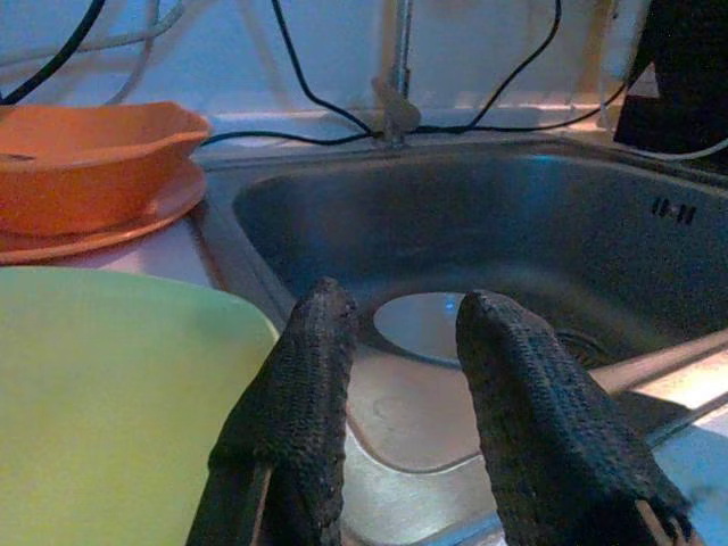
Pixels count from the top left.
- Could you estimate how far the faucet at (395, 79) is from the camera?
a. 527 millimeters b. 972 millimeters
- a
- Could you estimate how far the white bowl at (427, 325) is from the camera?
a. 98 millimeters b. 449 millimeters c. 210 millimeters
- b
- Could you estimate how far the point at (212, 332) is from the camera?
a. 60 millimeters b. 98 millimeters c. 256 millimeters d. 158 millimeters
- d
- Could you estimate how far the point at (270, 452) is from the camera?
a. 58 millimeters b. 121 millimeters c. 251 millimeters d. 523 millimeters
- a
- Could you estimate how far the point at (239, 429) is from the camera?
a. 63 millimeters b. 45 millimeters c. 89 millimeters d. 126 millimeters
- a
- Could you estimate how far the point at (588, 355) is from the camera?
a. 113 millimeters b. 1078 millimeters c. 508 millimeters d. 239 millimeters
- c
